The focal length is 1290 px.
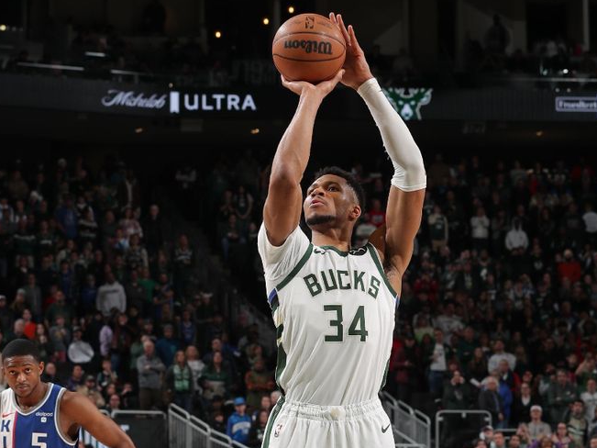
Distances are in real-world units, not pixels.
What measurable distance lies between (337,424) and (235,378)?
1380 centimetres

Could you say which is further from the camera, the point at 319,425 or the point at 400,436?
the point at 400,436

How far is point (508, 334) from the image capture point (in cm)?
2118

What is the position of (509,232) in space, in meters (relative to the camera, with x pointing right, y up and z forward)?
(3.91, -0.16, 23.83)

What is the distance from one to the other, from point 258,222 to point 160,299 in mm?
4333

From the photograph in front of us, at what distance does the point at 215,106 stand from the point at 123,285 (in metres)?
4.69

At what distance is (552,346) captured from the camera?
2086cm

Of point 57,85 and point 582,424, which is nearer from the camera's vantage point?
point 582,424

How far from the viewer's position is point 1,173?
2320cm

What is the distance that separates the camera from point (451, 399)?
61.9ft

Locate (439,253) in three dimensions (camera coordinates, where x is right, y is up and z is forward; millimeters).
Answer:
(2558, -540, 23274)

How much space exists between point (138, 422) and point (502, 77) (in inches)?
446

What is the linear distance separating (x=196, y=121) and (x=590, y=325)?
8.55 metres

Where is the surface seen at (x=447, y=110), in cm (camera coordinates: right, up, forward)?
(285, 217, 2467)

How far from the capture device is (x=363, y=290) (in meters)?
5.43

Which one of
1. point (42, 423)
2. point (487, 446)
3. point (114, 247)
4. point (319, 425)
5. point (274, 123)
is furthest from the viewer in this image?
point (274, 123)

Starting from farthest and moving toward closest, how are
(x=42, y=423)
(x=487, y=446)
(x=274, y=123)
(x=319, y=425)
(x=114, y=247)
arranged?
(x=274, y=123), (x=114, y=247), (x=487, y=446), (x=42, y=423), (x=319, y=425)

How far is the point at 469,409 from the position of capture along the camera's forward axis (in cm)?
1891

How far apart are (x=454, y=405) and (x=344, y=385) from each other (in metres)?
13.8

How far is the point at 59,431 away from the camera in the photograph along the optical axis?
7.13 meters

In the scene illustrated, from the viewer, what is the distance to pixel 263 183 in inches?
975

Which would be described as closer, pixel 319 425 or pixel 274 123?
pixel 319 425

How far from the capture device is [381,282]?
5.52m
